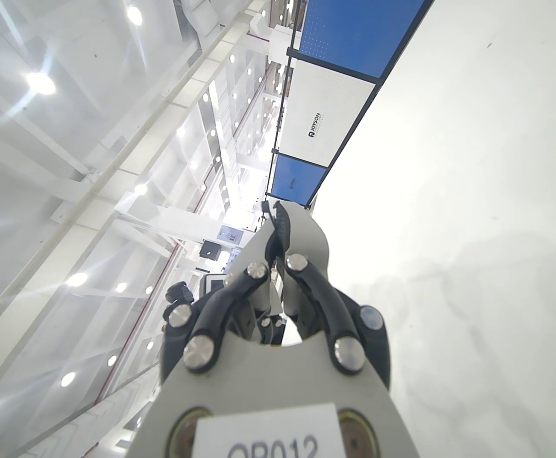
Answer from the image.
(1) Point (268, 137): more than 4 meters from the lens or not?
Solution: yep
(2) Distance of point (308, 158) from the lens?
Solution: about 3.05 meters
(3) what depth is point (95, 360) at
Solution: about 6.23 meters
(4) Is it point (134, 86) or point (200, 142) that's closer to the camera?
Solution: point (134, 86)
(5) Find the distance between point (308, 158) and point (200, 142).
Solution: about 6.51 meters
(6) How far is point (95, 360) to point (134, 86)?
Solution: about 8.83 meters
(7) Could you estimate how far point (328, 35) is from the camera?
Solution: about 1.81 meters
